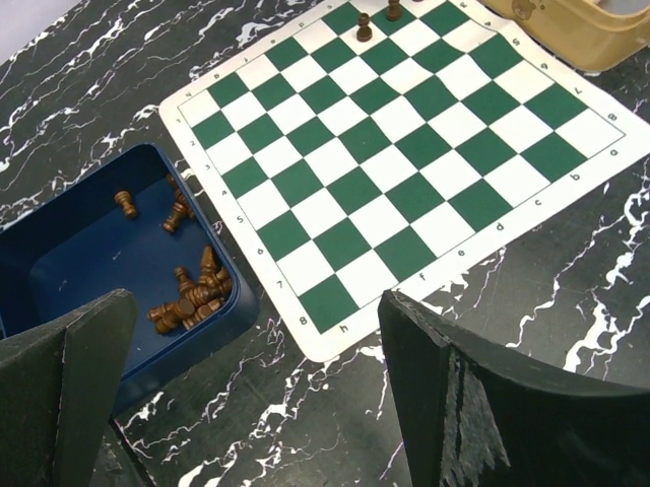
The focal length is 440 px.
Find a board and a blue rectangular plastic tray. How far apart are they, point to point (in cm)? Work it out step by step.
Board: pixel (385, 151), depth ~ 39.8 cm
Blue rectangular plastic tray: pixel (74, 253), depth ~ 43.2 cm
Difference across the image ~ 31.1 cm
Depth difference = 43.2 - 39.8 = 3.4 cm
Distance = sqrt(difference across the image**2 + depth difference**2) = sqrt(31.1**2 + 3.4**2) = 31.3 cm
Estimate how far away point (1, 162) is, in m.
0.51
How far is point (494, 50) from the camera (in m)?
0.41
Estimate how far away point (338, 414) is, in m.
0.32
